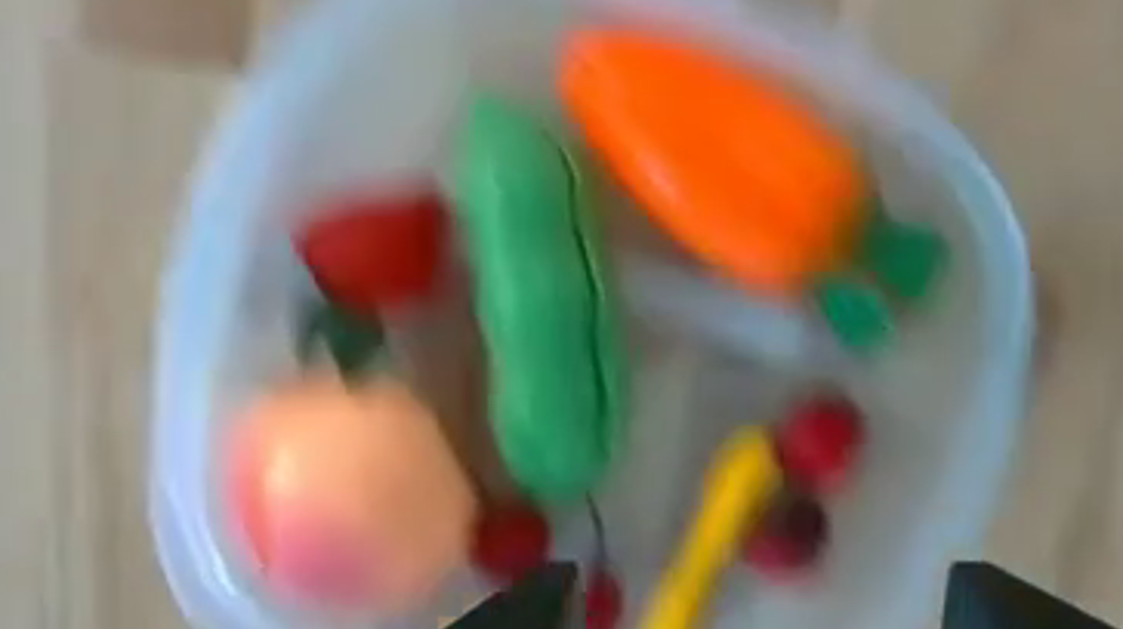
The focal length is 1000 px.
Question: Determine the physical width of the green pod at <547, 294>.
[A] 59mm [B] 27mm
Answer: [B]

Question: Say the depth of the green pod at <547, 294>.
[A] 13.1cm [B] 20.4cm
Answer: [B]

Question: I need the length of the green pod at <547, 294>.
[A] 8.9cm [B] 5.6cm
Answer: [A]

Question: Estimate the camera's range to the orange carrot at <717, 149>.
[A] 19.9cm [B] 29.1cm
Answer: [A]

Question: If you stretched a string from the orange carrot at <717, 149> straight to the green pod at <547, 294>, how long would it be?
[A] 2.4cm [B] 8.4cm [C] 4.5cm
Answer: [C]

